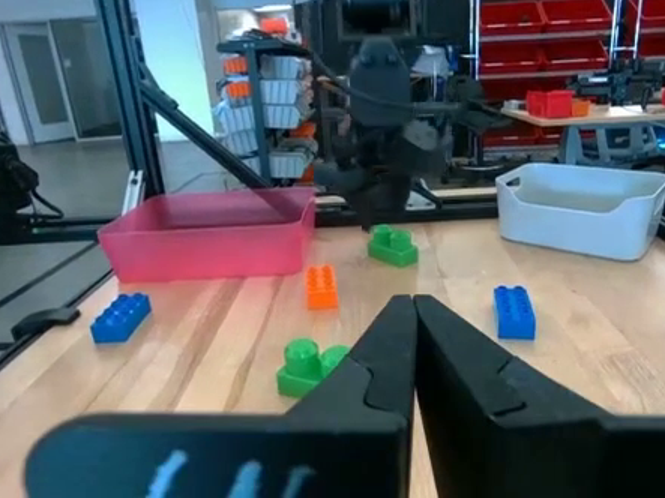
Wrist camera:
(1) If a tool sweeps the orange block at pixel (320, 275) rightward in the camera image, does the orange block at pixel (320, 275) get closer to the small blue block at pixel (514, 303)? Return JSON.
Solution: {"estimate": "yes"}
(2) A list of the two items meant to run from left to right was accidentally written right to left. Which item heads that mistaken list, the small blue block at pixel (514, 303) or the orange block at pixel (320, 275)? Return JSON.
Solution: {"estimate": "the small blue block"}
